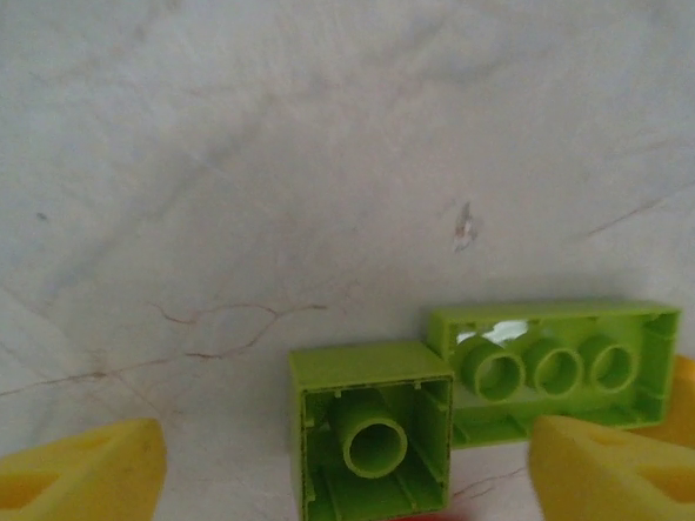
(1) Which one is closer up, the small upside-down green lego near (x=372, y=448) or the point at (x=542, y=267)? Return JSON.
Solution: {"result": "small upside-down green lego near (x=372, y=448)"}
(2) Which one is closer up, the point at (x=182, y=308) or the point at (x=576, y=474)? Return JSON.
Solution: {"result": "point at (x=576, y=474)"}
(3) Based on this photo, what's the distance between the long green lego near (x=560, y=373) and the small upside-down green lego near (x=372, y=448) (millimetres)? Return JSON.
Solution: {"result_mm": 52}
(4) Give the depth of the long green lego near (x=560, y=373) relative to the camera. In millimetres, please. Return JSON.
Solution: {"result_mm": 115}
(5) The point at (x=581, y=289) is how far from the camera (millimetres)? Return JSON.
Solution: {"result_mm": 123}
(6) Find the real distance, not the image one, between the point at (x=316, y=252) and the point at (x=581, y=289). In millimetres, please. Return JSON.
Solution: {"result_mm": 72}
(7) Give the depth of the point at (x=316, y=252) relative to the camera. In millimetres, please. Return JSON.
Solution: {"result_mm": 105}
(8) Please give distance of the point at (x=542, y=267) from the point at (x=423, y=67). In millimetres, please. Return JSON.
Solution: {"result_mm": 58}
